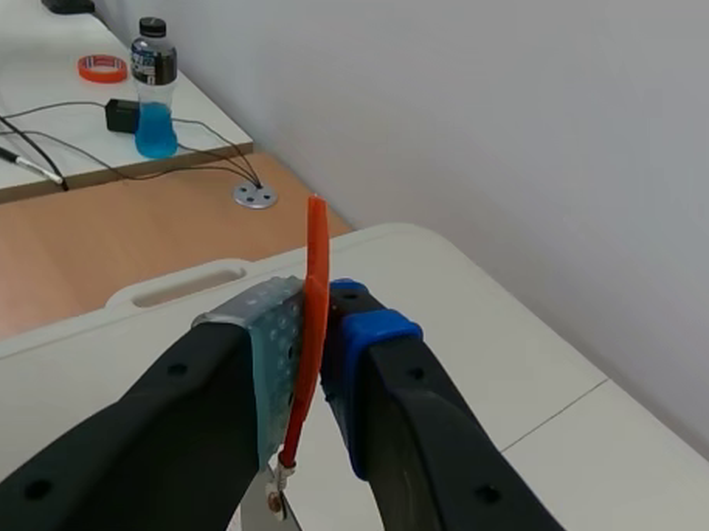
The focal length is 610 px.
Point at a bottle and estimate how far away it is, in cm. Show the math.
Pixel: (152, 52)
Edges: (153, 17), (153, 157)
Span in the image = 157 − 17 = 140 px
Actual span ≈ 22.8 cm
Distance from the camera = focal length × actual span ÷ span in the image = 610 × 22.8 ÷ 140 = 99.3 cm
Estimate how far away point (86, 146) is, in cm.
102.4
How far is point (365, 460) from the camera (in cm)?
10.5
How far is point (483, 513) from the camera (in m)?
0.063
